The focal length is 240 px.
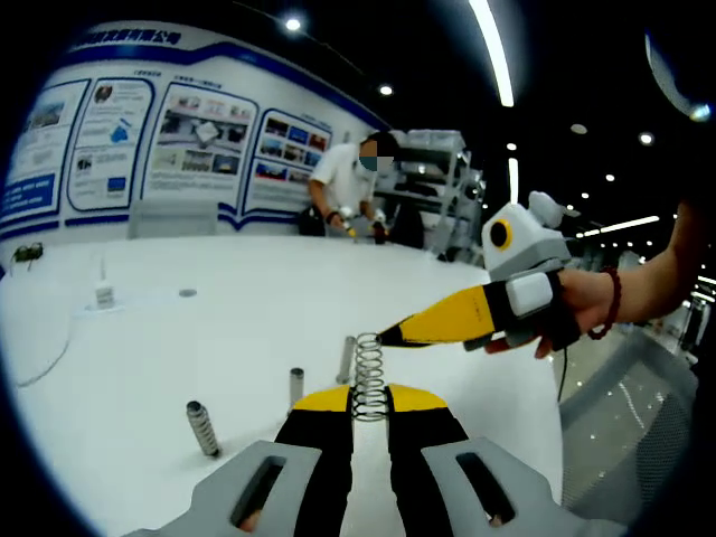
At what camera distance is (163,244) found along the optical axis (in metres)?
0.608

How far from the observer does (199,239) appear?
771 millimetres

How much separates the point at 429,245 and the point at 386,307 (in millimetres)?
2024

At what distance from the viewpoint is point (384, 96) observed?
295.7 cm

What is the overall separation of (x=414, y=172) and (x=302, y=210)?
2136 millimetres

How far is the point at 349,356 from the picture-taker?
239 mm

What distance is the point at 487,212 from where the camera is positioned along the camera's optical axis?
4.875m

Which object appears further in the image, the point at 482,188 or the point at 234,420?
the point at 482,188

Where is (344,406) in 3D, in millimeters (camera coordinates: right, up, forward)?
(-7, -51, 82)

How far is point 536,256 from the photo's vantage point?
0.149 m

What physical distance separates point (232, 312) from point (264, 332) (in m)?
0.079

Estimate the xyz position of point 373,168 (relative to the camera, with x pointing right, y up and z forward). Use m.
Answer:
(0.064, 0.685, 1.427)

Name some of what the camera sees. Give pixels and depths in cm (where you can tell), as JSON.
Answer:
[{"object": "bare pin", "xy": [346, 357], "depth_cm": 23.9}, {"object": "spring", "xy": [367, 364]}]

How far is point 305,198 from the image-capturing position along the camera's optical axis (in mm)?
2605

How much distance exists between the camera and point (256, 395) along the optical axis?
0.196 m

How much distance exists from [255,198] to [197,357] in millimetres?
2229

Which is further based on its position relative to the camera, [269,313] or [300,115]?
[300,115]

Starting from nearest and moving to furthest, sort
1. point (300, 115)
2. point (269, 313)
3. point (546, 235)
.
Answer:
point (546, 235) → point (269, 313) → point (300, 115)
